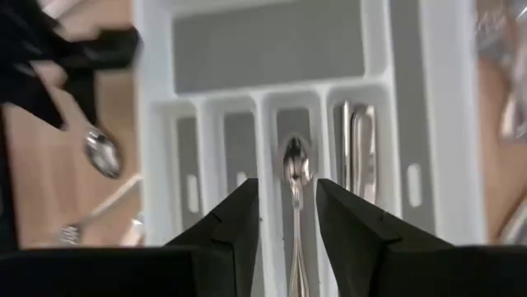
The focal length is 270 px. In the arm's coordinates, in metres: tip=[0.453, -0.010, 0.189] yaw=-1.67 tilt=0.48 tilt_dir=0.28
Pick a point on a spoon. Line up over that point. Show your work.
Spoon: at (101, 151)
Going straight down, the gripper lands at: (304, 179)
Offset right in the picture ≈ -0.245 m
Offset up in the picture ≈ 0.033 m
Picture right, in the arm's axes = (cos(yaw), sin(yaw)) = (cos(-1.67), sin(-1.67)) = (-0.099, -0.995)
Picture up, in the arm's axes = (-sin(yaw), cos(yaw)) = (0.995, -0.099)
Move = offset right * picture right + offset up * picture up = -0.245 * (-0.099, -0.995) + 0.033 * (0.995, -0.099) = (0.057, 0.241) m
Goal = tip + move = (0.453, -0.010) + (0.057, 0.241) = (0.510, 0.231) m
Distance to move = sqrt(0.057^2 + 0.241^2) = 0.248 m
Already lined up (within 0.02 m)? 0.248 >= 0.02, so no
